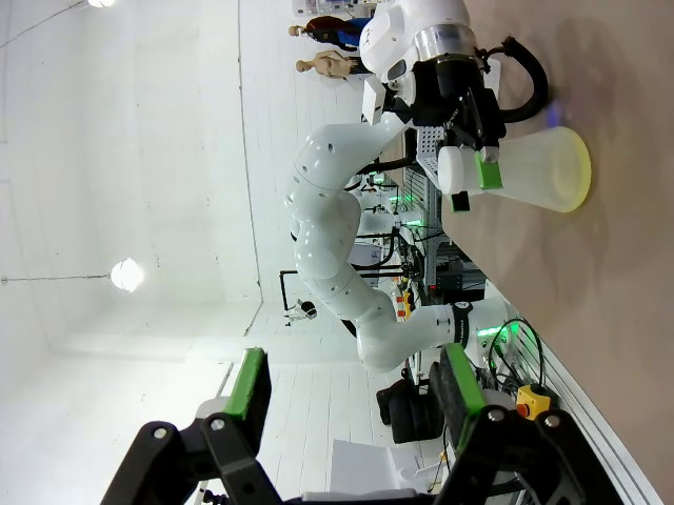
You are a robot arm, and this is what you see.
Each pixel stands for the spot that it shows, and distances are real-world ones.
[INFO] the spot at (145, 222) ↔ the spot at (422, 400) distance: 4.05 m.
[INFO] viewer distance to the spot at (422, 400): 2.73 m.
[INFO] the spot at (633, 418) distance from viewpoint: 0.27 m.
[INFO] farther from camera (the spot at (580, 128) vs the spot at (190, 35)): The spot at (190, 35).
